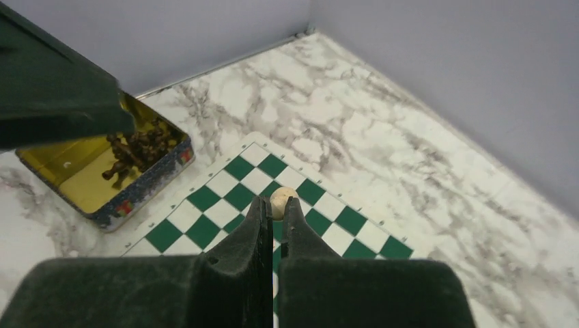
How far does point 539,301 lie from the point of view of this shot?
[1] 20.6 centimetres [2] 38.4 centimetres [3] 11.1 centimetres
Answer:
[2] 38.4 centimetres
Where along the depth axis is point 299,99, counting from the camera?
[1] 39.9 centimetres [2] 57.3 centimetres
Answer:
[2] 57.3 centimetres
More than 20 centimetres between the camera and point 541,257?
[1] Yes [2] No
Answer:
[1] Yes
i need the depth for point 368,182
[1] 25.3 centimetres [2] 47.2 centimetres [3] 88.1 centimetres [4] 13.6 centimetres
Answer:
[2] 47.2 centimetres
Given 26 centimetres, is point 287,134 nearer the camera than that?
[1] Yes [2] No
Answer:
[2] No
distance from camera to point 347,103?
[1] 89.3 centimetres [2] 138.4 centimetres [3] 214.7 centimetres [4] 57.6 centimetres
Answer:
[4] 57.6 centimetres
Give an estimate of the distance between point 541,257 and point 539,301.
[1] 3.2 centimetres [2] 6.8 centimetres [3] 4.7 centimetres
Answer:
[2] 6.8 centimetres
